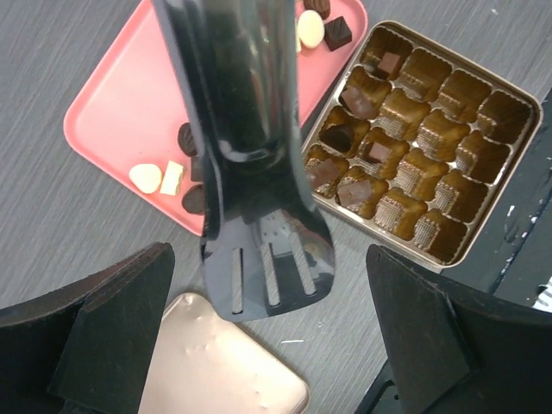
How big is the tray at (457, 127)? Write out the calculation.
Real size ≈ 18.6 cm
Edge pixels: (366, 231), (464, 58)
Size in pixels = √((464 - 366)² + (231 - 58)²) = 199 px
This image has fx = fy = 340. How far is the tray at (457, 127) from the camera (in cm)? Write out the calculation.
Distance from the camera = focal length · real size / size in pixels = 340 · 18.6 / 199 = 31.8 cm
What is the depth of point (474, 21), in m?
0.371
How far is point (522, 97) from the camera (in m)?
0.317
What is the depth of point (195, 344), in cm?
37.4
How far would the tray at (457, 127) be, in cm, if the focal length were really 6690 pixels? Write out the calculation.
Distance from the camera = focal length · real size / size in pixels = 6690 · 18.6 / 199 = 625.3 cm
